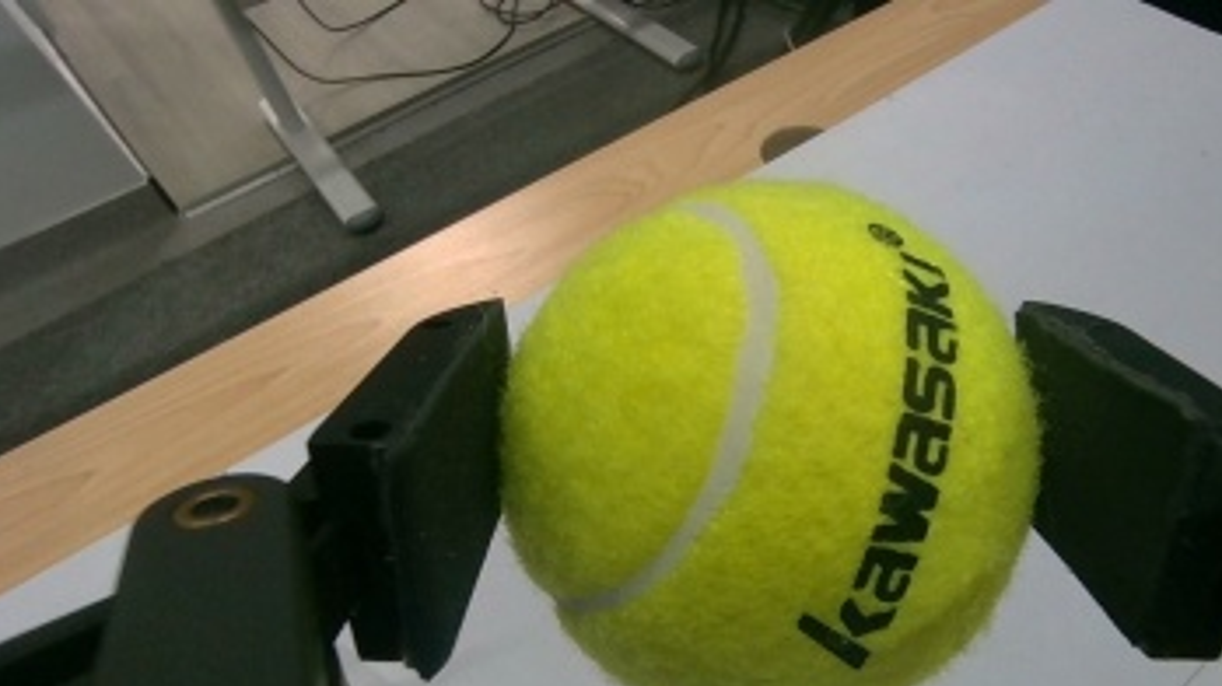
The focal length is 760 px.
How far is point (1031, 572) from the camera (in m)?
0.274
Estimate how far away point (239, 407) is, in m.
0.367
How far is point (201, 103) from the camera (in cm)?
180.4
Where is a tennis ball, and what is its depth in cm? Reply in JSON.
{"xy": [775, 439], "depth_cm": 8.1}
